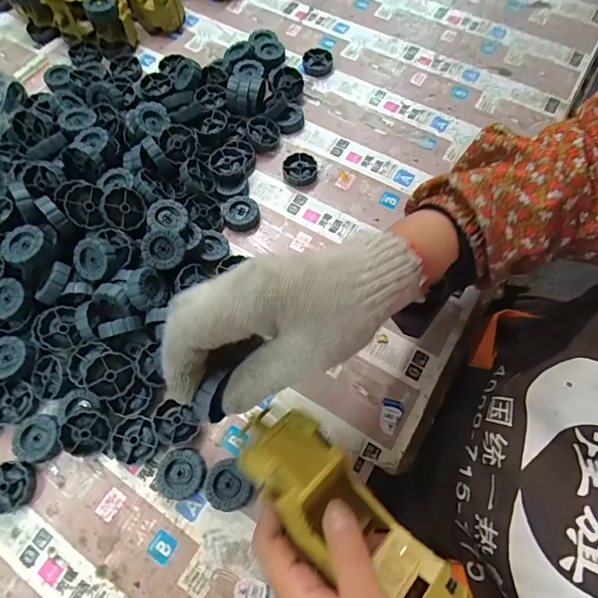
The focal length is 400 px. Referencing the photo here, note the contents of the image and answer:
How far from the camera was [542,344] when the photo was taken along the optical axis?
375 mm

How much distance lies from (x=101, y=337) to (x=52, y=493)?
0.14m

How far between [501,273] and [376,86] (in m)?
0.33

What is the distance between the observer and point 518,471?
26.9cm

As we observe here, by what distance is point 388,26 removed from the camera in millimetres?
525

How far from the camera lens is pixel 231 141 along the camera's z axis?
0.46m

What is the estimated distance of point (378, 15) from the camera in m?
0.53

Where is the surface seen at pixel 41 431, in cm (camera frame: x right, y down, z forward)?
(-22.2, 11.4, 34.3)

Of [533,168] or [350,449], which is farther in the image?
[350,449]

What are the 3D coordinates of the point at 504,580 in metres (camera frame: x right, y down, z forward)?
(0.132, 0.180, 0.255)

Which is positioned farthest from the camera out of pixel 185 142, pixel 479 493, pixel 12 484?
pixel 185 142

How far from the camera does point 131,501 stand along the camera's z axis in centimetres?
33.0

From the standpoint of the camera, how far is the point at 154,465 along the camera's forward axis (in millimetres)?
339

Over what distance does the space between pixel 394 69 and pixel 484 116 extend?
0.13 m

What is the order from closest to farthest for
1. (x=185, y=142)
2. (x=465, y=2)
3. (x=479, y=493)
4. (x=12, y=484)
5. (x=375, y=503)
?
(x=375, y=503) → (x=479, y=493) → (x=12, y=484) → (x=185, y=142) → (x=465, y=2)

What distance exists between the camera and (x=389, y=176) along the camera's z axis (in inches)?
17.77

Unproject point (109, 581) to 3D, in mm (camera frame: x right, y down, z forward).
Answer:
(-147, 220, 311)

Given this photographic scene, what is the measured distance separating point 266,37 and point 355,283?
0.45 metres

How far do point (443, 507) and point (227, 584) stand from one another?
7.66 inches

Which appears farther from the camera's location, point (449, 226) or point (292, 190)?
point (292, 190)

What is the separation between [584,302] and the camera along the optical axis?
1.112 ft

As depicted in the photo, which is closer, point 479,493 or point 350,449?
point 479,493

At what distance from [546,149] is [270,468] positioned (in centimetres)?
27.9
